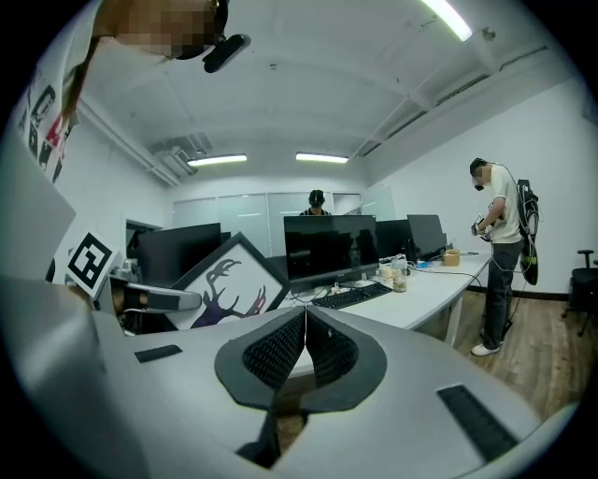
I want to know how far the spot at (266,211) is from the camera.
Depth: 330.4 cm.
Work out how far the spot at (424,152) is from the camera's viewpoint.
Looks like 208.1 cm.
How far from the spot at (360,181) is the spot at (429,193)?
That's roughly 211.6 cm.
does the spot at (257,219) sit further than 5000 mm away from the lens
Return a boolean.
False
